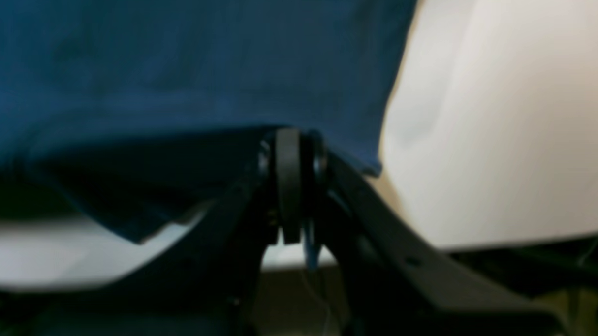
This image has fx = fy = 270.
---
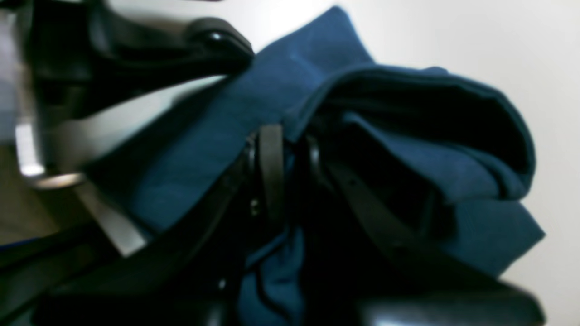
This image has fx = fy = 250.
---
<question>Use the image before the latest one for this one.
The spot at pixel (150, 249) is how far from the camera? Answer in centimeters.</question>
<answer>Approx. 17.0 cm.</answer>
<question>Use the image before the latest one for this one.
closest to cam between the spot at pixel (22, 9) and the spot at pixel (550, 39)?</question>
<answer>The spot at pixel (22, 9).</answer>
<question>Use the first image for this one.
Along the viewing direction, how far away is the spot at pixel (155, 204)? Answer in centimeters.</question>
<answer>Approx. 16.6 cm.</answer>
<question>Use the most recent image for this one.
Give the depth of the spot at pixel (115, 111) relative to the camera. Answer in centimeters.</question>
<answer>Approx. 15.3 cm.</answer>
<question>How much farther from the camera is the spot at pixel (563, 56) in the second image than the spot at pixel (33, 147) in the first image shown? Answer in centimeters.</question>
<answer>7.5 cm.</answer>
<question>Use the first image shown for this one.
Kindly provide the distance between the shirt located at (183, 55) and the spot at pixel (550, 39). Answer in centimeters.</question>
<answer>Approx. 35.8 cm.</answer>
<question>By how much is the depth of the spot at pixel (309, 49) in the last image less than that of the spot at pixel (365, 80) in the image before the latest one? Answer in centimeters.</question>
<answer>3.8 cm.</answer>
